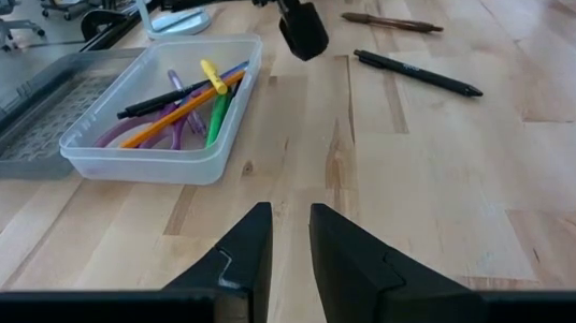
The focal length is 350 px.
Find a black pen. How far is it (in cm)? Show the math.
Pixel: (374, 60)
Endpoints: (355, 53), (482, 94)
Apparent size = √((482 - 355)² + (94 - 53)²) = 133 px
Real size ≈ 13.6 cm
Distance = focal length × real size / apparent size = 350 × 13.6 / 133 = 35.8 cm
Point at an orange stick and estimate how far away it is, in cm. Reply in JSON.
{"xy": [152, 131], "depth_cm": 28.8}
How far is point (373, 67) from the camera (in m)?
0.375
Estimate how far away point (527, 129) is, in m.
0.269
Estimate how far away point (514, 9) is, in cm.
43.6
